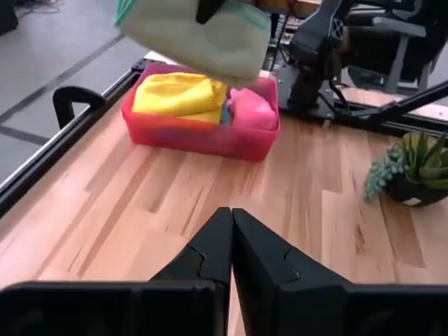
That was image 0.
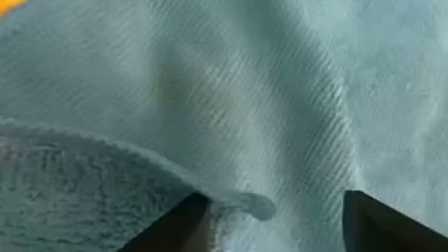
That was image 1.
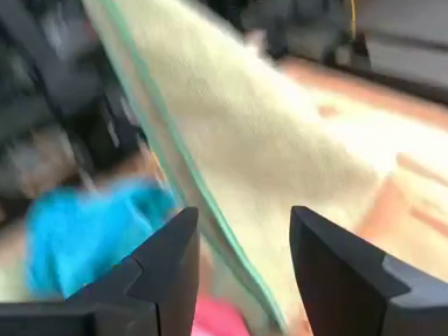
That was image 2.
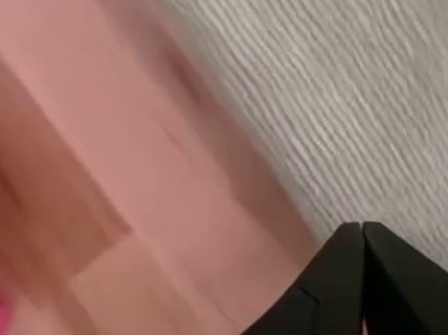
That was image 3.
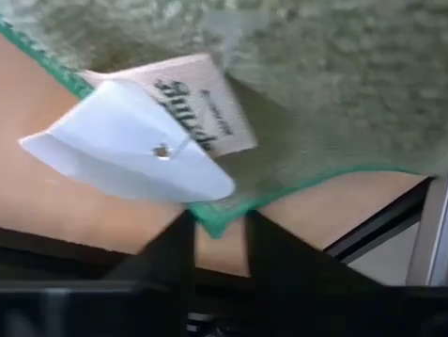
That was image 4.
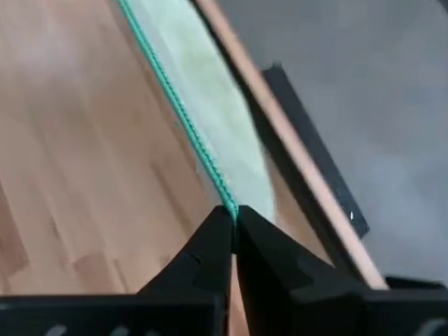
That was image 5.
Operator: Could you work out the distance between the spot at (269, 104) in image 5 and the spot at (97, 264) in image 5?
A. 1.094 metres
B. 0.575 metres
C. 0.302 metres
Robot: C
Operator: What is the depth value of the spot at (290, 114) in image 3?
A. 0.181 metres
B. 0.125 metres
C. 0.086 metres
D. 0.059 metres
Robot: B
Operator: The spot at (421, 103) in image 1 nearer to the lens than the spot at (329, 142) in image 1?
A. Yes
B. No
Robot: B
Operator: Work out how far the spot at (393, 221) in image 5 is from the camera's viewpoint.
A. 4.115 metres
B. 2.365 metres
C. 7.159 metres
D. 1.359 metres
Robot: D
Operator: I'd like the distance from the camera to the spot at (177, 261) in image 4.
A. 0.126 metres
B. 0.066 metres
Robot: B
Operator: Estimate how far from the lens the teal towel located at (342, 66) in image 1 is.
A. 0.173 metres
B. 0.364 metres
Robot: A
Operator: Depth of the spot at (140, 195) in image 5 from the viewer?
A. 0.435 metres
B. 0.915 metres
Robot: A
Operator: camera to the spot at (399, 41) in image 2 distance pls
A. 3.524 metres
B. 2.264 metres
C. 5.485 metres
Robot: B
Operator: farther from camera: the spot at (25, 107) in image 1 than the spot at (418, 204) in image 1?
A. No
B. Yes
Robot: A
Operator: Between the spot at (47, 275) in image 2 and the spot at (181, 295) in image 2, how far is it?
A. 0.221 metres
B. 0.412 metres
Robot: B
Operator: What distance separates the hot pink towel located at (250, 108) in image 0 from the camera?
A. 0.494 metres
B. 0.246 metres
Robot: A
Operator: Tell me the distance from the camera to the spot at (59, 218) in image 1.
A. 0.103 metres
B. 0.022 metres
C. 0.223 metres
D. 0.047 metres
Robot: A
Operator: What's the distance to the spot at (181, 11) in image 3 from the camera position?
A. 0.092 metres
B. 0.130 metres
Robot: B
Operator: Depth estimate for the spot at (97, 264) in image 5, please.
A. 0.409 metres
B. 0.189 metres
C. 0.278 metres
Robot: A
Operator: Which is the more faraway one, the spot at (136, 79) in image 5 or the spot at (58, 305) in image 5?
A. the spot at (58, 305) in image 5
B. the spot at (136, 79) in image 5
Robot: B
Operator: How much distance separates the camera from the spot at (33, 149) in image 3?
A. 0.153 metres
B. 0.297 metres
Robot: A
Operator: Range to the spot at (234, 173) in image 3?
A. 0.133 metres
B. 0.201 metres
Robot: A
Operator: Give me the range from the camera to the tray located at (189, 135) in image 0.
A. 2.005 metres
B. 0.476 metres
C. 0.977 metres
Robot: B
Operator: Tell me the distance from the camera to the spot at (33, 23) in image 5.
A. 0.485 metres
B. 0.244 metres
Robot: A
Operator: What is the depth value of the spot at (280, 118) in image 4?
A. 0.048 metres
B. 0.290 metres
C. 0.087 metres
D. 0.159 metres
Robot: C
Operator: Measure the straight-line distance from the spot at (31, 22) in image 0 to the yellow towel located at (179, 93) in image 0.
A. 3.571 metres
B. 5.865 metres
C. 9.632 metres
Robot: A
